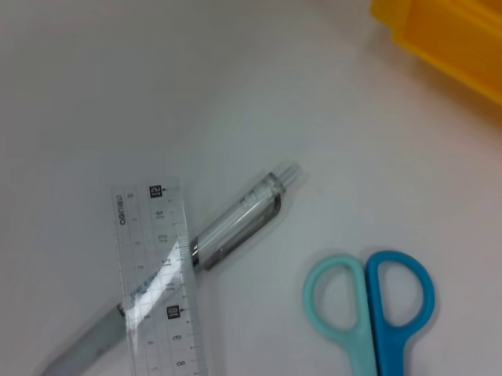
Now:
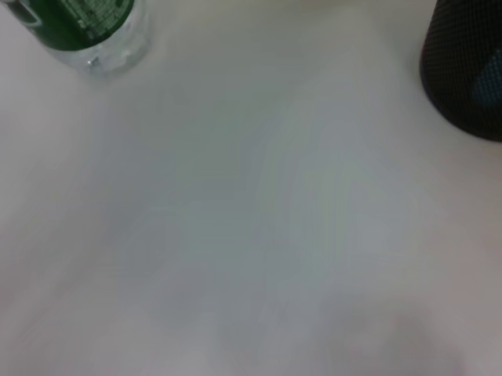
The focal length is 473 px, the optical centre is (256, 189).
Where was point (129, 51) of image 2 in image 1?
out of view
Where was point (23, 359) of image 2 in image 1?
out of view
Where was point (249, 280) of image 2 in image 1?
[38, 120]
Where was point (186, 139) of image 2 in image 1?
out of view
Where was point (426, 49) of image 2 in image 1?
out of view
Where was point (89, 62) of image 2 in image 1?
out of view
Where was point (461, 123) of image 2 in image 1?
out of view
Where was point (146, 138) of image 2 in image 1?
out of view
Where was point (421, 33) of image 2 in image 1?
out of view
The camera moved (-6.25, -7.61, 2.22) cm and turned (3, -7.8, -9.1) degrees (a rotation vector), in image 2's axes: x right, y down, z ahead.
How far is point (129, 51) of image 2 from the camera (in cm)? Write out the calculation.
Same point in image 1: out of view, so can't triangulate
Estimated depth ≈ 25.3 cm
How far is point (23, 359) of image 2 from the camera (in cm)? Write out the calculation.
Same point in image 1: out of view, so can't triangulate
Estimated depth ≈ 22.4 cm
